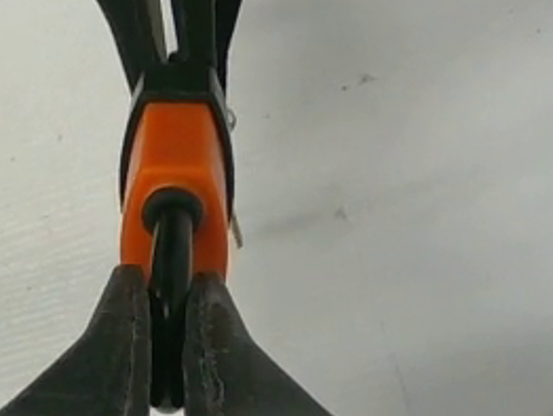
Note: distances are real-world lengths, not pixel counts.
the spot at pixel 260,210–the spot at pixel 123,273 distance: 8 inches
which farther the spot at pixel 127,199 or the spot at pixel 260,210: the spot at pixel 260,210
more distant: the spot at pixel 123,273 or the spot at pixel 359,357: the spot at pixel 359,357
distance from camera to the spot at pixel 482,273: 13 inches
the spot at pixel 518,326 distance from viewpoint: 13 inches
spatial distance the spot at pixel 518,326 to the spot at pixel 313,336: 3 inches
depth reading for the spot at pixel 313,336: 13 inches
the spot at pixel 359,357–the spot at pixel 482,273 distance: 2 inches
